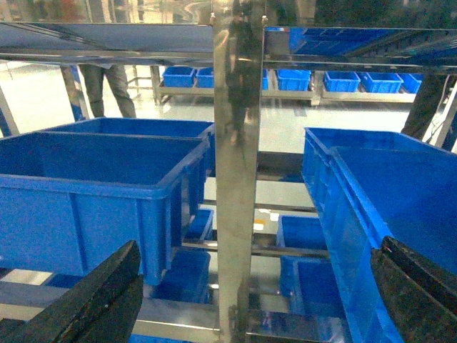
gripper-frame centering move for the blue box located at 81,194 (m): 0.222 to the left, 0.153 down
